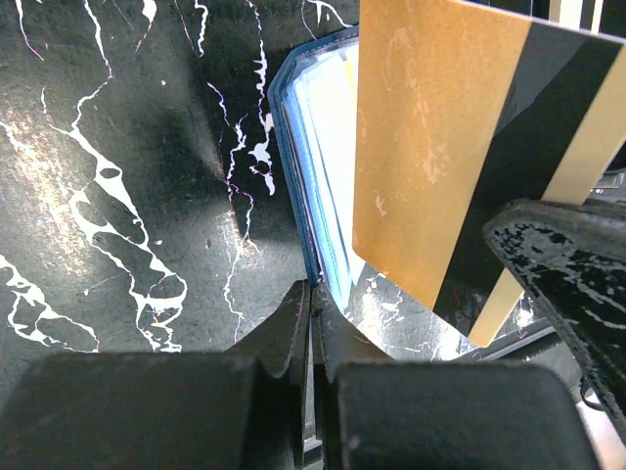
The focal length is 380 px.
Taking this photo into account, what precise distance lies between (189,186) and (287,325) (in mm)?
104

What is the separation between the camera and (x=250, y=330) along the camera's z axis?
0.302 ft

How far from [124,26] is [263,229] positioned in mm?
104

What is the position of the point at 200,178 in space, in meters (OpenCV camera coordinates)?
(-0.053, -0.028, 0.176)

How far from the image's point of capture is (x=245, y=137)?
0.177 meters

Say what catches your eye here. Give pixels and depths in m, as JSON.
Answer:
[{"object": "marbled desk", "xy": [117, 196], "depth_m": 0.164}]

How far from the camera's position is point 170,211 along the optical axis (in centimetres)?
17.6

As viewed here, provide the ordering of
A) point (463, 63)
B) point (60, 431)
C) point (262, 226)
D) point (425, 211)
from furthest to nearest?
point (262, 226) > point (425, 211) > point (463, 63) > point (60, 431)

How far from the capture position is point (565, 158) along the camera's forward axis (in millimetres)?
70

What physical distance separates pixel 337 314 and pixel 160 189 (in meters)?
0.108

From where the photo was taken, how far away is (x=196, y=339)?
20.7 centimetres

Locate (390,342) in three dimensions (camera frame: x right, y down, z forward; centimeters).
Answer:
(1.7, 2.3, 8.5)

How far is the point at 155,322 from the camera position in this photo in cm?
19.3

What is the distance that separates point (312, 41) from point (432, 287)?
4.79 inches

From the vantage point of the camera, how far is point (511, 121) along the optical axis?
0.077 m

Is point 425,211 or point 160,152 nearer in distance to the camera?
point 425,211

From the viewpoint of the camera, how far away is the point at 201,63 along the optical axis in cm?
15.8
